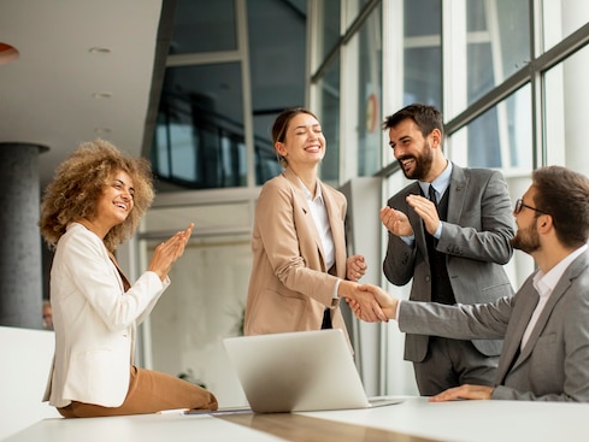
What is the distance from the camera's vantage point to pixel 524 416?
3.88 ft

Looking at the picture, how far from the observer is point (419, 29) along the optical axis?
742 cm

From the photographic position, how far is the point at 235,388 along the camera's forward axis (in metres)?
12.4

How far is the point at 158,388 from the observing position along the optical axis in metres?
2.87

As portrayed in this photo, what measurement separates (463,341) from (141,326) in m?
10.2

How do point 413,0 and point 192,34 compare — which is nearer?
point 413,0

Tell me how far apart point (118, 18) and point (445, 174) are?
4040mm

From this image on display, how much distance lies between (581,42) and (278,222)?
1.95m

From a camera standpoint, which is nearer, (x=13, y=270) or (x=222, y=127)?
(x=13, y=270)

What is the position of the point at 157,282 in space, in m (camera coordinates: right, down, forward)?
(-0.44, 0.20, 2.87)

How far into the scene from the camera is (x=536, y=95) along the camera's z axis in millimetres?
4770

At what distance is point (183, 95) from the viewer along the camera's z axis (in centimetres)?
1277

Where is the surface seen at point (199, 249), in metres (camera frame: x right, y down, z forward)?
(-1.34, 0.41, 12.71)

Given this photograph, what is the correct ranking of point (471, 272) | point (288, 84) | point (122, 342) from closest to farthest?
point (122, 342) < point (471, 272) < point (288, 84)

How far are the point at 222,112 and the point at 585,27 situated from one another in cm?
894

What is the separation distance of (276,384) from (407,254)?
1.40 metres

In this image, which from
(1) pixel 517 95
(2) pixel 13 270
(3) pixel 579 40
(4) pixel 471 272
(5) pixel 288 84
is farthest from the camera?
(5) pixel 288 84

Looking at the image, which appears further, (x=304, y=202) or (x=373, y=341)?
(x=373, y=341)

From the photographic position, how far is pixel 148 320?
12783 millimetres

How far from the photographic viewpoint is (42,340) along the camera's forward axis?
5.21 meters

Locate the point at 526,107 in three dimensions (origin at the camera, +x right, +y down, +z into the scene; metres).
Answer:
(1.31, -0.64, 5.05)

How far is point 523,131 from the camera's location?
5120mm

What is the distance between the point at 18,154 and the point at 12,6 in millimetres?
4280
